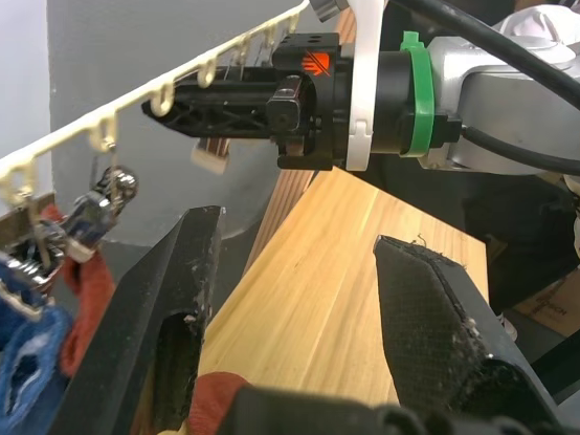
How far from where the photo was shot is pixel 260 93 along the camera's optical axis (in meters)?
0.185

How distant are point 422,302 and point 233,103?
13.6 centimetres

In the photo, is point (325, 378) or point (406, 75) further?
point (325, 378)

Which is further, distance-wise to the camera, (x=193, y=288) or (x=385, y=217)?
(x=385, y=217)

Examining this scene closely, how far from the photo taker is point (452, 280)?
80 millimetres

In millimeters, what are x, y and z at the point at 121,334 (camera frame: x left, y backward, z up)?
(25, -61, -18)

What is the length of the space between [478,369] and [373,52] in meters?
0.145

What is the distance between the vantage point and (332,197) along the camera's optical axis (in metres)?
0.605

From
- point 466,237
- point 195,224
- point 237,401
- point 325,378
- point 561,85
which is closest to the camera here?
point 237,401

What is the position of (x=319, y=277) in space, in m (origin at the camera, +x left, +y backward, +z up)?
(-0.034, -0.485, -0.070)

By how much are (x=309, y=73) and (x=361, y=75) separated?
2.3 cm

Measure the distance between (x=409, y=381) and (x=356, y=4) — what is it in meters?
0.146

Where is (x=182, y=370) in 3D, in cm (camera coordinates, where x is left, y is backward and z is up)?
(1.8, -6.7, -2.5)

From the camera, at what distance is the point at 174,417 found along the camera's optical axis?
7.1 centimetres

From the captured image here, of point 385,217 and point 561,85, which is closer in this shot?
point 561,85

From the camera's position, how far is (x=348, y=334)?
425 millimetres

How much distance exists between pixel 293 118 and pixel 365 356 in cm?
30.4

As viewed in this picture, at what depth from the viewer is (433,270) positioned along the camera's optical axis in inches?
3.25

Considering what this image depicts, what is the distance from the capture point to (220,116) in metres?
0.192

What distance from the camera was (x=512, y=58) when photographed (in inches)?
5.14

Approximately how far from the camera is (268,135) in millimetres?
194

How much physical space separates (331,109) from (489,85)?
0.223 feet

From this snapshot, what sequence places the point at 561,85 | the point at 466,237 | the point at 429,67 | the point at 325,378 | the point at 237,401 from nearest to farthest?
the point at 237,401, the point at 561,85, the point at 429,67, the point at 325,378, the point at 466,237
